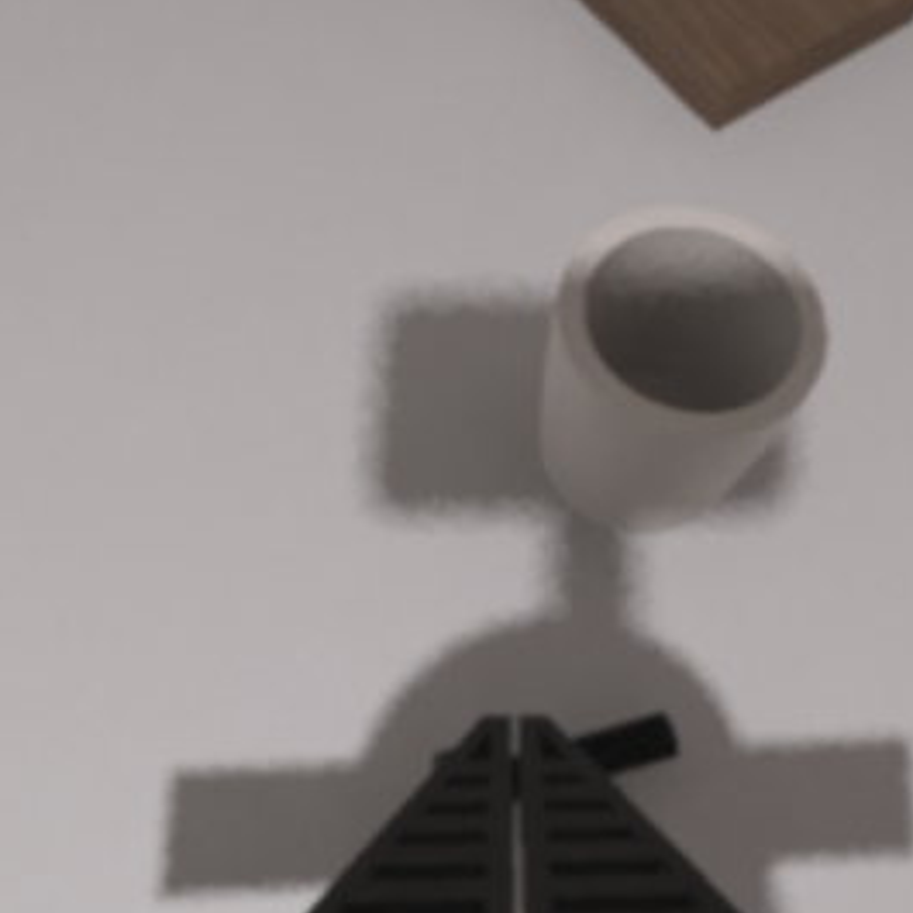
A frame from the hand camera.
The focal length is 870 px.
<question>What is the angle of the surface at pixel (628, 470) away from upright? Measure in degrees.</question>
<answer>2 degrees</answer>
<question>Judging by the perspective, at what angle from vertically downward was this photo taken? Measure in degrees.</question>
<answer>26 degrees</answer>
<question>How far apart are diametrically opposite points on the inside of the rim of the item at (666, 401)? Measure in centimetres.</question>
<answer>4.0 centimetres</answer>
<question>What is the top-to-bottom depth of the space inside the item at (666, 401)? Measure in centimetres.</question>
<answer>4.9 centimetres</answer>
